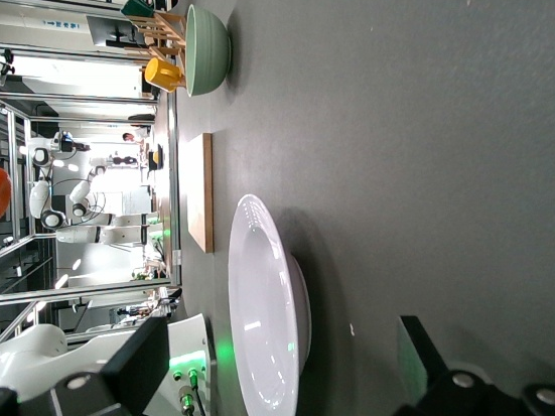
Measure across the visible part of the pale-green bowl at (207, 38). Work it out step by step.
Real size ≈ 11.2 cm
Opposite edges: (207, 11), (207, 92)
Size in pixels = 92 - 11 = 81 px
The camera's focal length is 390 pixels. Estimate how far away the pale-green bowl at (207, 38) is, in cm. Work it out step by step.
Distance = focal length * real size / size in pixels = 390 * 11.2 / 81 = 53.9 cm
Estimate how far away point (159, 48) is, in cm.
118.2
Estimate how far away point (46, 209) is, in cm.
235.3
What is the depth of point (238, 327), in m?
0.436
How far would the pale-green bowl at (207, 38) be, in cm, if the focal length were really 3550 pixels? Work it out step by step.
Distance = focal length * real size / size in pixels = 3550 * 11.2 / 81 = 490.9 cm
